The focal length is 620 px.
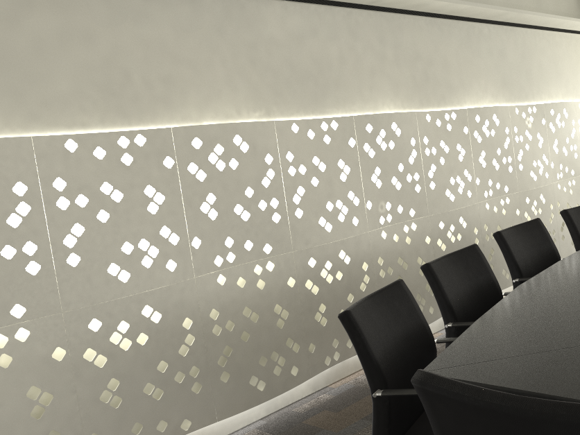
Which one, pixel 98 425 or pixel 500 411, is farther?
pixel 98 425

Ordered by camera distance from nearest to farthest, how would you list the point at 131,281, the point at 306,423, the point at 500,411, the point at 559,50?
the point at 500,411, the point at 131,281, the point at 306,423, the point at 559,50

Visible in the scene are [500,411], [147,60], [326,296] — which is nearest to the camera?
[500,411]

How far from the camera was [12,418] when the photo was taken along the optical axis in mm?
2112

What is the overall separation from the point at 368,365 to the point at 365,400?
1449mm

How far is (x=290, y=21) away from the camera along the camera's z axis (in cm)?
320

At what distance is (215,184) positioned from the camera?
2747 mm

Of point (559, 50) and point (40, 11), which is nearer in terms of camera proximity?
point (40, 11)

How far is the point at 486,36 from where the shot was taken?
4575 mm

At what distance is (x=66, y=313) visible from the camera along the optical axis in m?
2.26

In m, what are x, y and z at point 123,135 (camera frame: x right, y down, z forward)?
(-0.67, -0.33, 2.47)

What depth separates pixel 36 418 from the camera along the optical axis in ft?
7.30

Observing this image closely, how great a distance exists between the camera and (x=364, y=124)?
11.4 feet

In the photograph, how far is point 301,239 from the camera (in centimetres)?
309

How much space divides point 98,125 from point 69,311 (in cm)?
74

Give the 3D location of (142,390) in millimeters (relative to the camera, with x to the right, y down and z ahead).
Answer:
(-595, 700, 2461)

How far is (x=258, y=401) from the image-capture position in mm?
2838

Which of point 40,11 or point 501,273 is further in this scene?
point 501,273

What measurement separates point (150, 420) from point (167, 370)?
0.21 meters

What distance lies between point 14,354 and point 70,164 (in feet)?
2.35

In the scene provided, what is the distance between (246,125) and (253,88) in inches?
9.9

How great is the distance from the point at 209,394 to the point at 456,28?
303 centimetres

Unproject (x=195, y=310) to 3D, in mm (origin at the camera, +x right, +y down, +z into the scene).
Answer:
(-407, 402, 2648)
